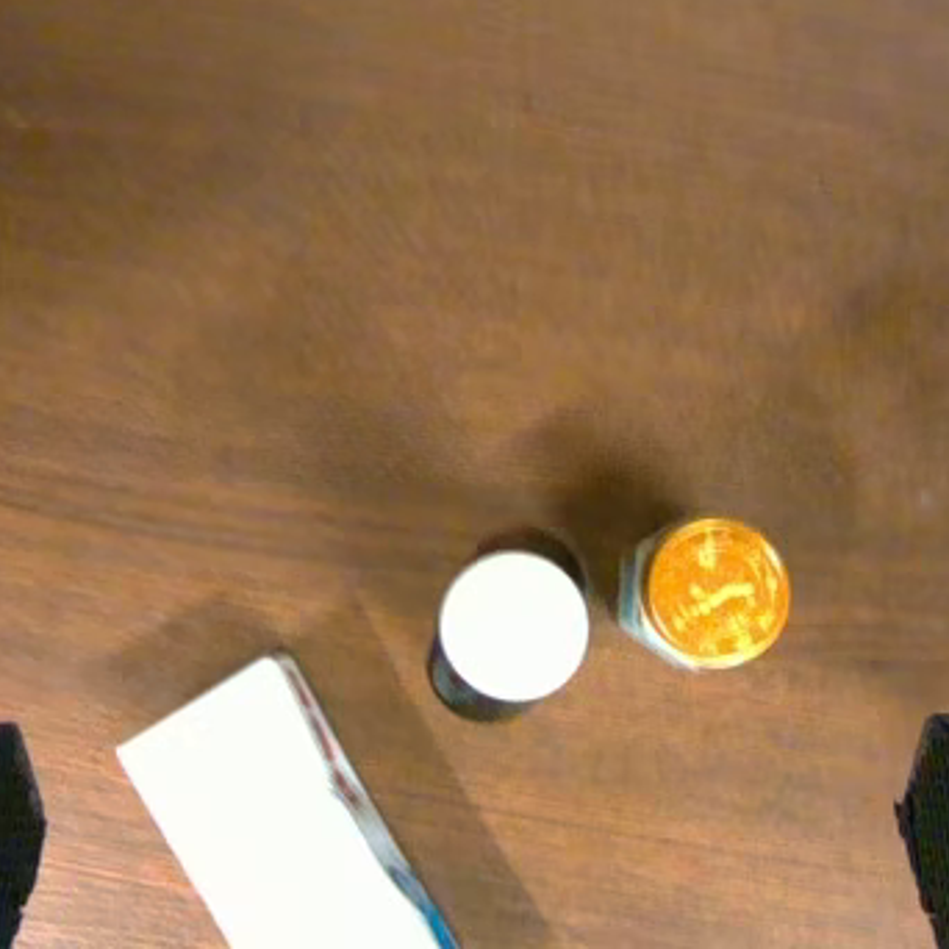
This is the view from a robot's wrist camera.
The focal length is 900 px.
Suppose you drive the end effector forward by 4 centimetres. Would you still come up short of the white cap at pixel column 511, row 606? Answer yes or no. Yes
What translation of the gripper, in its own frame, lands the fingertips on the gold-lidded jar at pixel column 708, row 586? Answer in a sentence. Shift 6.2 centimetres right, 6.8 centimetres down and 13.2 centimetres forward.
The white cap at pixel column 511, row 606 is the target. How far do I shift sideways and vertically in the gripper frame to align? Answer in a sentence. The sideways and vertical offset from the gripper's axis to the white cap at pixel column 511, row 606 is 0.7 centimetres right and 3.8 centimetres down.
